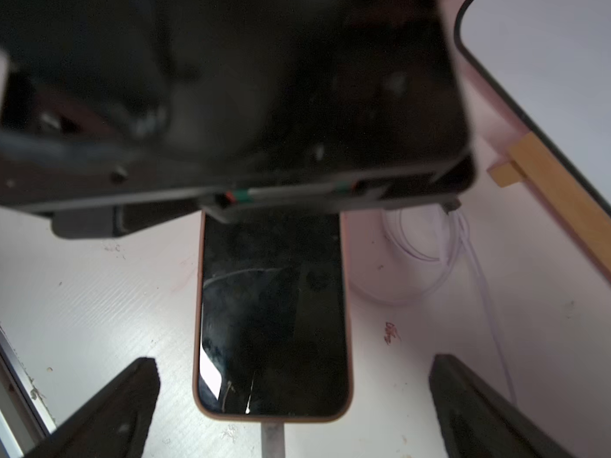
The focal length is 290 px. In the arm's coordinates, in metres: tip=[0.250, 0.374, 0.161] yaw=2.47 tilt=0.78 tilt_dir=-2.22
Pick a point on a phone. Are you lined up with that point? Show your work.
Phone: pixel (271, 313)
Going straight down, the gripper lands at: (293, 356)
Error right in the picture ≈ -0.012 m
Error up in the picture ≈ 0.018 m
Picture right, in the arm's axes = (cos(yaw), sin(yaw)) = (cos(2.47), sin(2.47)) = (-0.783, 0.622)
Picture up, in the arm's axes = (-sin(yaw), cos(yaw)) = (-0.622, -0.783)
Move = error right × picture right + error up × picture up = -0.012 × (-0.783, 0.622) + 0.018 × (-0.622, -0.783) = (-0.002, -0.022) m
Goal = tip + move = (0.250, 0.374) + (-0.002, -0.022) = (0.248, 0.352) m
Length of the move = √((-0.002)² + (-0.022)²) = 0.022 m
Lined up (within 0.02 m)? 0.022 ≥ 0.02, so no
